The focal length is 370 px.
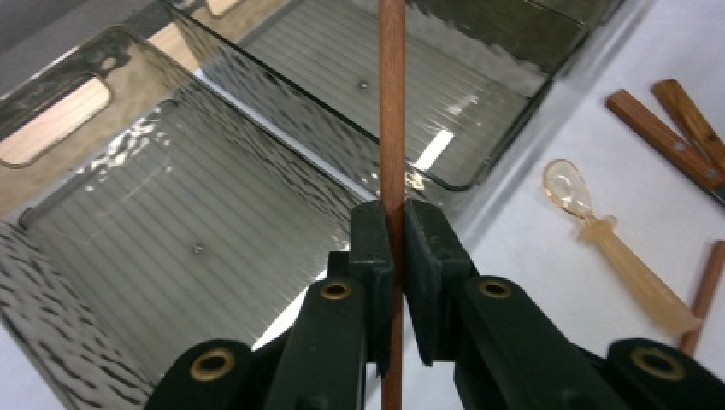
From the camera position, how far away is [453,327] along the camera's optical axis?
0.246 ft

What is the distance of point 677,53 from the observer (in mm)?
321

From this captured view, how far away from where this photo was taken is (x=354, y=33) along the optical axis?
0.34 m

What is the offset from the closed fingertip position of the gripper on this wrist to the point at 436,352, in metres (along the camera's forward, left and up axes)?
(-0.037, -0.006, -0.023)

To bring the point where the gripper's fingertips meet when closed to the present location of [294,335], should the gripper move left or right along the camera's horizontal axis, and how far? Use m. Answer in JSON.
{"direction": "left", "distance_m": 0.020}

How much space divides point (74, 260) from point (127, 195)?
2.24 inches

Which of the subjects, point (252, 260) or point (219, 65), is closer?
point (252, 260)

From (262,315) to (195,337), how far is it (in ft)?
0.14

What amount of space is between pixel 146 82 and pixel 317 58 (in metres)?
0.14

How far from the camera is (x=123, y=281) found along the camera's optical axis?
254 mm

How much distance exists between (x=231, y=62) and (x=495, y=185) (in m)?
0.21

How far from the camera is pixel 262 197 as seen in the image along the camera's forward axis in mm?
276

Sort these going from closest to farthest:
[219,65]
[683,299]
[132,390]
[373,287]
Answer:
[373,287]
[132,390]
[683,299]
[219,65]

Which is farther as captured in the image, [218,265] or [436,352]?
[218,265]

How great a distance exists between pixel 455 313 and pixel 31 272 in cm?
27.4

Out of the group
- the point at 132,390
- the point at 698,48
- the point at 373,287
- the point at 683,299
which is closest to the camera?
the point at 373,287

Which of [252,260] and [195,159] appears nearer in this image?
[252,260]

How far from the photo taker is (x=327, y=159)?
27.8 cm

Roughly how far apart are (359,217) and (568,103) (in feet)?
0.94

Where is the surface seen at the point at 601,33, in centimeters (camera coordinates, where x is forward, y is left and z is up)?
(33.4, -21.6, 15.6)

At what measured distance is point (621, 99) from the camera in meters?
0.29

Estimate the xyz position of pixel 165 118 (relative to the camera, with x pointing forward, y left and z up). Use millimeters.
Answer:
(311, 166, 73)

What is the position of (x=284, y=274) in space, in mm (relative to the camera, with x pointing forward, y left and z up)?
(251, 53, -47)

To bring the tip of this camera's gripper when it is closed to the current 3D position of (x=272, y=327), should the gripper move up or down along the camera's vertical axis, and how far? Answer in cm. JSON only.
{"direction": "down", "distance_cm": 7.0}

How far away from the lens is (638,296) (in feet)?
0.76

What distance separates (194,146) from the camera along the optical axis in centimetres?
29.8

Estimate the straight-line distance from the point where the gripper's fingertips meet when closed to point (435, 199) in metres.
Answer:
0.10
